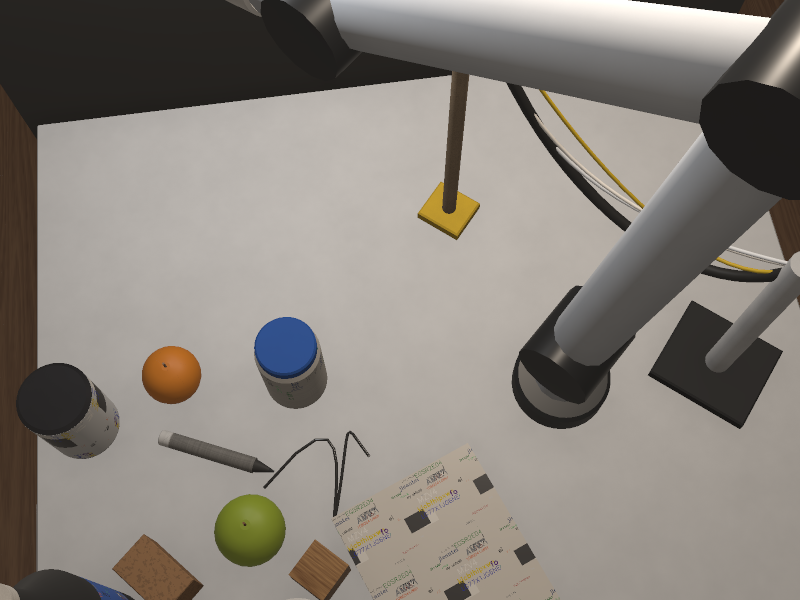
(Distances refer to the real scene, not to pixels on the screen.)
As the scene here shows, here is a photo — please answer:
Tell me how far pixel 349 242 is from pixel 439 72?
25.4 centimetres

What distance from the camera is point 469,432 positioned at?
105.4 cm

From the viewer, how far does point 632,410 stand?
1.062 metres

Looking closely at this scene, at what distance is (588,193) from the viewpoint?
930mm

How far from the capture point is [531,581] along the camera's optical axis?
0.985 meters

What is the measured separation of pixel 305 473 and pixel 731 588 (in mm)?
452

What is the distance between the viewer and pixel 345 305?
1.111m

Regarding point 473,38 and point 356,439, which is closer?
point 473,38

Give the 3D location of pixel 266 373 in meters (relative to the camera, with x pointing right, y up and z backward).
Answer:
(-0.133, -0.073, -0.976)

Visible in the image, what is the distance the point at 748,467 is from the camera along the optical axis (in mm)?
1038

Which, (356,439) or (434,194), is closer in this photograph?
(356,439)

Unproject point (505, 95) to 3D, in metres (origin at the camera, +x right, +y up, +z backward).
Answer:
(0.131, 0.254, -1.216)

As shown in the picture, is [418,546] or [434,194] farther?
[434,194]

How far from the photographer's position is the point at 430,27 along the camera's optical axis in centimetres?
64.5

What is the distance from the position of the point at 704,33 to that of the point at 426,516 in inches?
24.87

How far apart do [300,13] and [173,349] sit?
0.453 m

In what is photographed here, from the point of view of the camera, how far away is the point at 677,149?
46.66 inches
